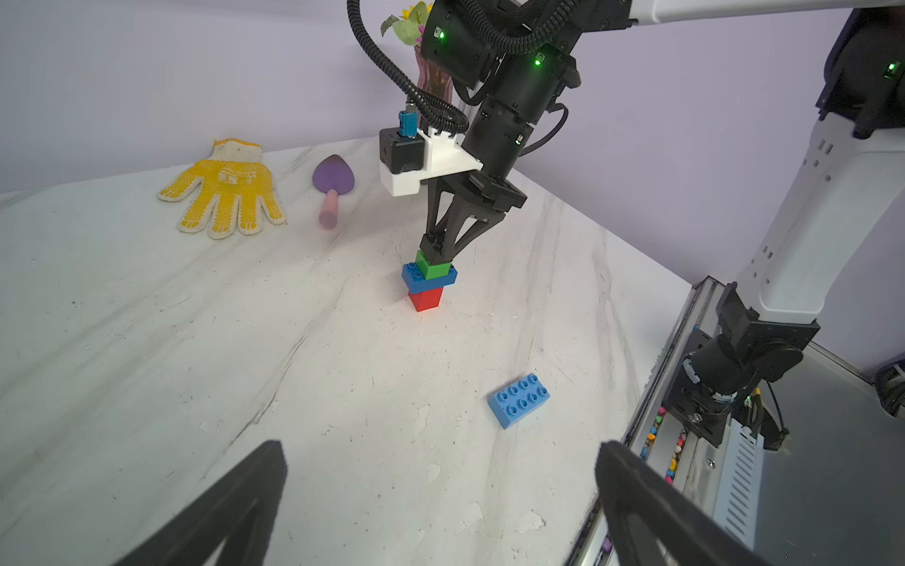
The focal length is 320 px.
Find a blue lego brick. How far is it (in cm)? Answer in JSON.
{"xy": [516, 399], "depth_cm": 35.2}
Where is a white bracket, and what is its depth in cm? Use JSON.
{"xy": [448, 160], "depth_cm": 28.7}
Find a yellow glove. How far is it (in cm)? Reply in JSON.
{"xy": [234, 178], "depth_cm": 50.8}
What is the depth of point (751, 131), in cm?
56.4
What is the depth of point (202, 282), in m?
0.378
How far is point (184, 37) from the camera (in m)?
0.452
